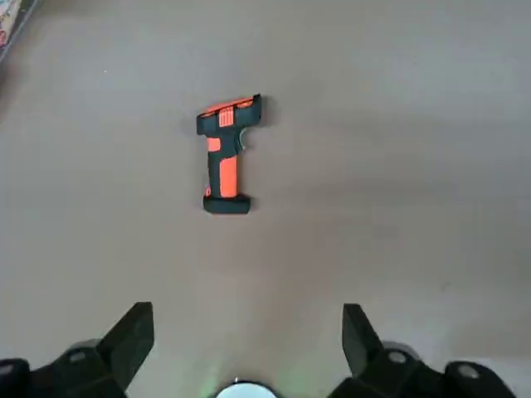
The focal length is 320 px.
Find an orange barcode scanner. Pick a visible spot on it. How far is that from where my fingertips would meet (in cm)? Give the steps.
Where the fingertips would meet: at (249, 308), depth ≈ 15.6 cm
Orange barcode scanner: at (224, 122), depth ≈ 47.9 cm
Ahead = object depth - fingertip depth = 47.9 - 15.6 = 32.3 cm
Right of the fingertips ≈ -5.5 cm
Down from the fingertips ≈ -17.2 cm
Total distance = sqrt(ahead^2 + right^2 + down^2) = sqrt(32.3^2 + (-5.5)^2 + (-17.2)^2) = 37.0 cm
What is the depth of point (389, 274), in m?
0.594
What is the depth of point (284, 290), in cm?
60.8
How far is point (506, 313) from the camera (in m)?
0.619
